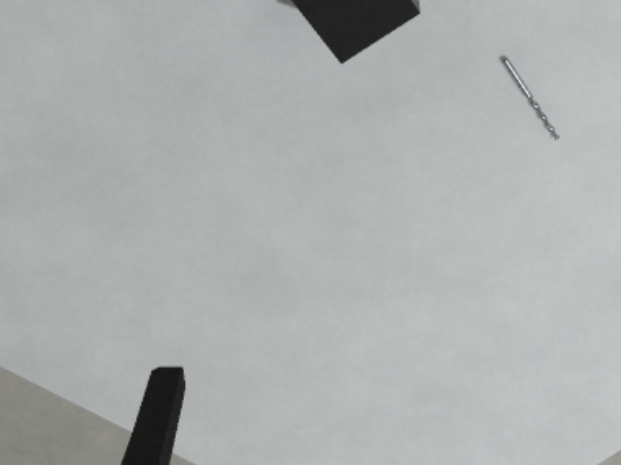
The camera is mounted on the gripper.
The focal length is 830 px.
Query: Of the spot at (52, 119) and the spot at (537, 456), which sits deeper in the scene?
Result: The spot at (537, 456) is more distant.
Query: how far is the spot at (130, 158) from the spot at (52, 119) in real life
Result: About 4.4 centimetres apart.
Query: Say the depth of the spot at (504, 46).
Result: About 40.1 centimetres from the camera.
Query: What is the depth value of the spot at (130, 158)?
Result: About 45.4 centimetres from the camera.
Query: Say how far the spot at (67, 244) is from the spot at (168, 283).
Result: I'd say 6.2 centimetres.
Query: What distance is the spot at (36, 208) from the camera at?
Result: Close to 47.8 centimetres.
Query: Range to the spot at (168, 283)?
Result: Its depth is about 50.7 centimetres.
Query: At what distance from the camera does the spot at (67, 244) appear?
Result: 49.3 centimetres from the camera.
